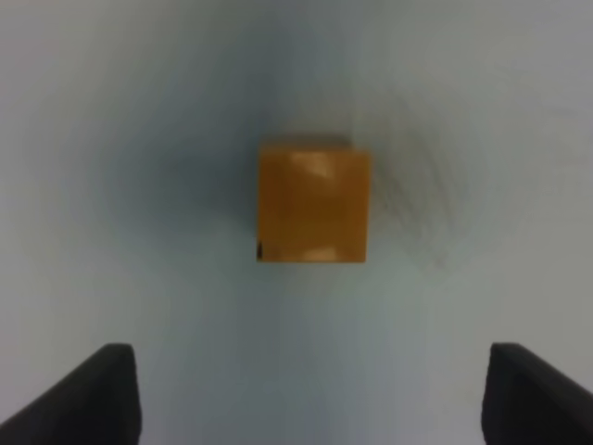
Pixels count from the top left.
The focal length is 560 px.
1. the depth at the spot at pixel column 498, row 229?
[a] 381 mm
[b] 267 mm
[b]
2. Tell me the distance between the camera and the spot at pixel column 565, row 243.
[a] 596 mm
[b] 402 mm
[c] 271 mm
[c]
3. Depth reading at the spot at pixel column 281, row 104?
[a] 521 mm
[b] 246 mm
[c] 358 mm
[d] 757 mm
[b]
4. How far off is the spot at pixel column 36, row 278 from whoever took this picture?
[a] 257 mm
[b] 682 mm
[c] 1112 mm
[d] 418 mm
[a]
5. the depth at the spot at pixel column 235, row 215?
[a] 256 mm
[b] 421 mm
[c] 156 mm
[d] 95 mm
[a]
